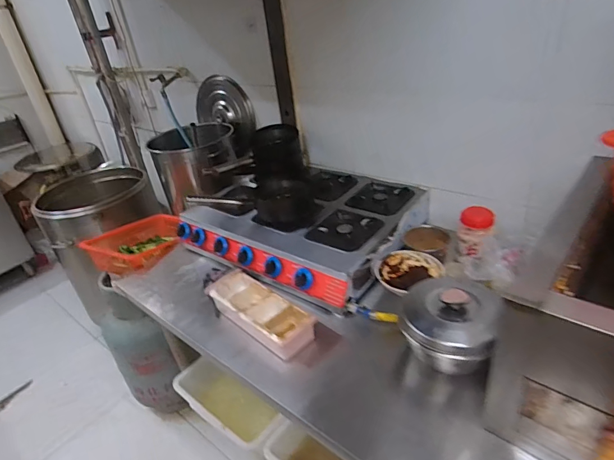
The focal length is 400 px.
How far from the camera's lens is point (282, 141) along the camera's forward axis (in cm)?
148.8

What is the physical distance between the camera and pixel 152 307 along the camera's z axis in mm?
1135

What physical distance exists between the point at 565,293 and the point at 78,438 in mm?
1920

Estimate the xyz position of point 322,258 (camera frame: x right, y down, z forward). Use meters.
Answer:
(0.041, 0.077, 1.061)

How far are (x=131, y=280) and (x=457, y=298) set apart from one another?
0.990 metres

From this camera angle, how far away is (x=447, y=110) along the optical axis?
1.266 meters

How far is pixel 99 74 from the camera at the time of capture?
202.0 cm

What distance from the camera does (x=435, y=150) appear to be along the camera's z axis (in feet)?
4.465

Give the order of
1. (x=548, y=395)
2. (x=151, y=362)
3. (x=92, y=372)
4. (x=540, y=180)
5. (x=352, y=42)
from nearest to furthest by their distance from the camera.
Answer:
1. (x=548, y=395)
2. (x=540, y=180)
3. (x=352, y=42)
4. (x=151, y=362)
5. (x=92, y=372)

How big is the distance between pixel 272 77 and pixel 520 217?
99.9cm

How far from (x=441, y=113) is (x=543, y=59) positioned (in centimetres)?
36.9

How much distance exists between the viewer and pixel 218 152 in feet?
5.052

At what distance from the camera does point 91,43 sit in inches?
78.37

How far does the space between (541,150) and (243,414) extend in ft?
4.250

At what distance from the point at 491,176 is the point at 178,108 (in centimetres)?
132.6

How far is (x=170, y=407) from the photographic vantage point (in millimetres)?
1635

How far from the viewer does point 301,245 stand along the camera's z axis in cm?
111.8

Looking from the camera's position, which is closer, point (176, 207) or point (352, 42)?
point (352, 42)

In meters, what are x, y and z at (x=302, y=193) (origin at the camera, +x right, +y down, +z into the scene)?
(-0.015, -0.115, 1.244)

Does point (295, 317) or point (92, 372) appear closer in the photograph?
point (295, 317)

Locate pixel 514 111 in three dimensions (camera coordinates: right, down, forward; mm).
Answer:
(568, -323, 1086)

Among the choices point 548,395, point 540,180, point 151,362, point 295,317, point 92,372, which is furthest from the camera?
point 92,372

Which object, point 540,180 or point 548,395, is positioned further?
point 540,180
